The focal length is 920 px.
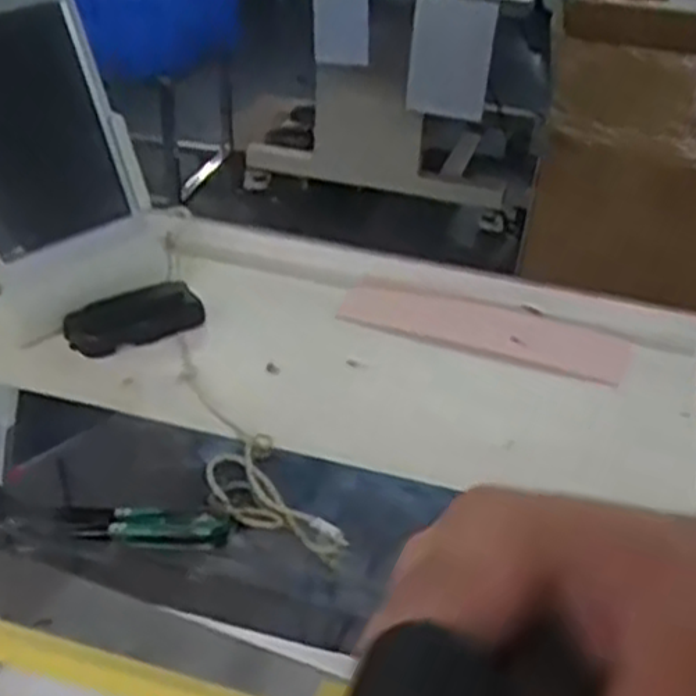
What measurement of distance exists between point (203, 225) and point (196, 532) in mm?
393

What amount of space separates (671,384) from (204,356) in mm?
370

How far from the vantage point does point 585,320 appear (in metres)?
0.793

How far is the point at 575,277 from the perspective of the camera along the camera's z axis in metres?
2.349

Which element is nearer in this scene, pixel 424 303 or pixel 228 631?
pixel 228 631

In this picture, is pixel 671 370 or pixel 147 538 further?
pixel 671 370

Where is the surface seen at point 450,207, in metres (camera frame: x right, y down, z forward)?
(0.314, -0.424, 2.845)

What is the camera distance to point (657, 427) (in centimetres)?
68.7

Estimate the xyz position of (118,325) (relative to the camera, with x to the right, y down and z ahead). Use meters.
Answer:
(-0.181, -0.017, 0.735)

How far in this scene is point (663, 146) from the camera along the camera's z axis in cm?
173.4

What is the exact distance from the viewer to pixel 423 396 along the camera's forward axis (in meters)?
0.702

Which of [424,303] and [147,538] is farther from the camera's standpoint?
[424,303]

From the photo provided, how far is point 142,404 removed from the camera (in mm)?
653

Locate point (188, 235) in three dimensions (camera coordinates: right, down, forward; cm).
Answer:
(-14.5, -10.1, 85.0)

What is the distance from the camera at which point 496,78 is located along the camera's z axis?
2.794 metres

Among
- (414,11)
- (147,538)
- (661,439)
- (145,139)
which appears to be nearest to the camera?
(147,538)

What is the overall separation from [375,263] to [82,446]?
33.8 centimetres

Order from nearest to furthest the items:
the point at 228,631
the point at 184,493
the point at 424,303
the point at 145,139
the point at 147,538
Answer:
1. the point at 228,631
2. the point at 147,538
3. the point at 184,493
4. the point at 424,303
5. the point at 145,139

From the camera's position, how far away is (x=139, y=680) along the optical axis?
0.449 metres

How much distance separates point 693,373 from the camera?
0.757 metres

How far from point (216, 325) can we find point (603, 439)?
12.58 inches

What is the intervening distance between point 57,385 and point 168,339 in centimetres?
10.7

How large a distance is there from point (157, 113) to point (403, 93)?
672 millimetres
